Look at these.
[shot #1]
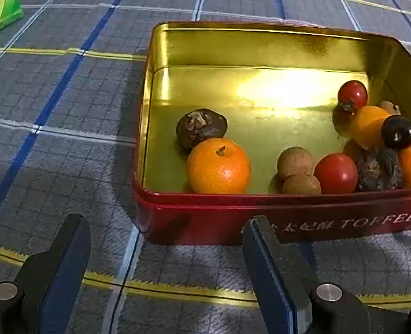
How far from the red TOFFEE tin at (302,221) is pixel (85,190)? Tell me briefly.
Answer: Approximately 0.141 metres.
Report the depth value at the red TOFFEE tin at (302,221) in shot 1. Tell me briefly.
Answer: Approximately 0.195 metres.
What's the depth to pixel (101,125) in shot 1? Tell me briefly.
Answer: It's roughly 0.270 metres from the lens.
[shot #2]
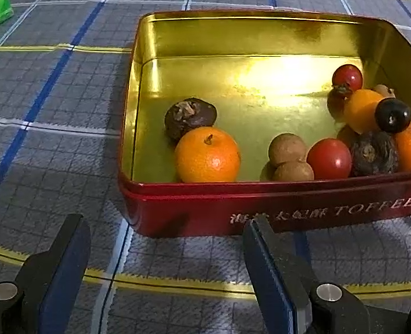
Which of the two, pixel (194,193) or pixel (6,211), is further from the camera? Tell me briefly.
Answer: Pixel (6,211), it's more distant.
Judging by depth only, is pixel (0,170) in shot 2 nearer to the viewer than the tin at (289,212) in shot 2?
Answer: nope
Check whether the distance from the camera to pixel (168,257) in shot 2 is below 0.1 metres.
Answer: nope
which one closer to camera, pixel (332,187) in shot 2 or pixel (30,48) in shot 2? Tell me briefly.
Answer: It looks like pixel (332,187) in shot 2 is nearer.
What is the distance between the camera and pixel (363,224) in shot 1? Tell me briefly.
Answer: About 0.205 metres from the camera.
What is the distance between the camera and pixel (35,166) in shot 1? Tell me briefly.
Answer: It's about 0.240 metres away.
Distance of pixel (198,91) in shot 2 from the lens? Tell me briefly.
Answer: Maybe 0.289 metres.
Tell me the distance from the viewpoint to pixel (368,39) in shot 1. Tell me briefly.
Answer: About 0.300 metres from the camera.
